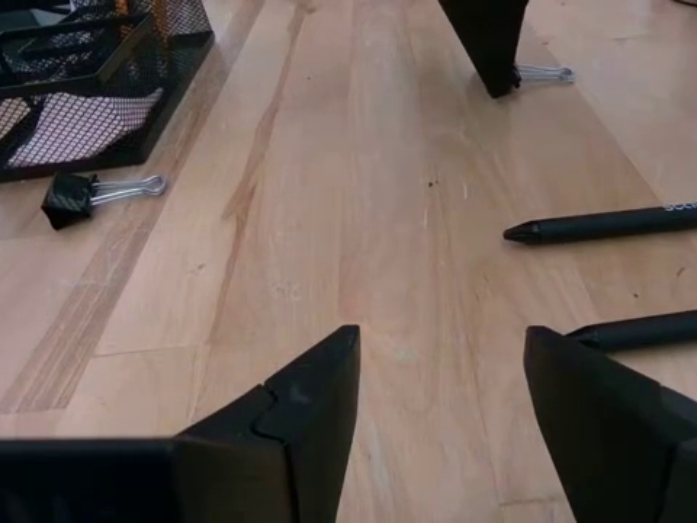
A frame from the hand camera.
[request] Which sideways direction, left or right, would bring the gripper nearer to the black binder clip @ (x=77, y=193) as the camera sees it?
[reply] Left.
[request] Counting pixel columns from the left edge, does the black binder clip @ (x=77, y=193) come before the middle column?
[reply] Yes.
